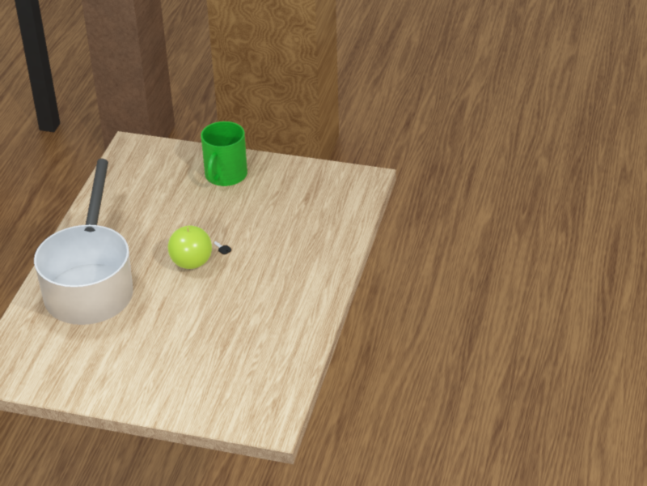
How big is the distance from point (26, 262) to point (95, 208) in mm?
1497

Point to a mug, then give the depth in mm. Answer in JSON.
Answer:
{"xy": [224, 153], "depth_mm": 2831}

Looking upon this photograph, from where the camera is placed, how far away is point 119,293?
2582mm

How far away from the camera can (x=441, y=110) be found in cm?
462.3

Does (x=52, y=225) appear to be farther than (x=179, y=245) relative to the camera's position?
Yes

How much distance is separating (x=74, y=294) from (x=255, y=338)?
33.0 cm

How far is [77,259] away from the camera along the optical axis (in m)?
2.693

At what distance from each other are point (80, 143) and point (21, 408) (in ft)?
7.164

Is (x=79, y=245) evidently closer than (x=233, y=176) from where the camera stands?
Yes

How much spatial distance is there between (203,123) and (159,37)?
374 mm

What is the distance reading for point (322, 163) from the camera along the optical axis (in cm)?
293.3

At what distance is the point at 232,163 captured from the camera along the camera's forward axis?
2851 mm

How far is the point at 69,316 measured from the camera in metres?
2.576

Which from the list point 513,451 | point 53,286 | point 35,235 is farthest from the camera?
point 35,235

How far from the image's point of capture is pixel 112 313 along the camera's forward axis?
8.515ft

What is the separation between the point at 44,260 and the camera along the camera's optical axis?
2.632m

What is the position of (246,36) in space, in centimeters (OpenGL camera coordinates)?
(-22.1, 59.0, -410.3)

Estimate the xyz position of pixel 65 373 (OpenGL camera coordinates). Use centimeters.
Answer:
(-45.0, -22.7, -249.3)
